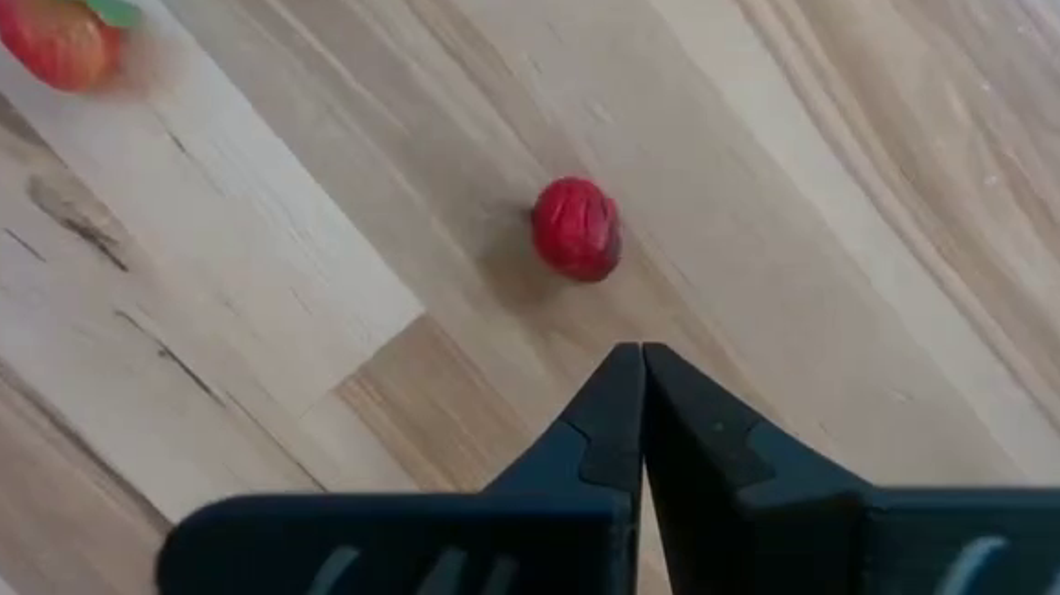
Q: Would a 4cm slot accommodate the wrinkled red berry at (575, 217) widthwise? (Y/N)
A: Y
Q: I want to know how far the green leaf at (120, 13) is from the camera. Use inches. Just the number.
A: 5.6
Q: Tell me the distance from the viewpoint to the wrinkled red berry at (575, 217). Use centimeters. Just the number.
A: 13.7
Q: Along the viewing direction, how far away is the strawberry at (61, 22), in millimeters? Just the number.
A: 137
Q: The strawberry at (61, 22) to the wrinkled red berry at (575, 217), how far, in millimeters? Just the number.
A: 128
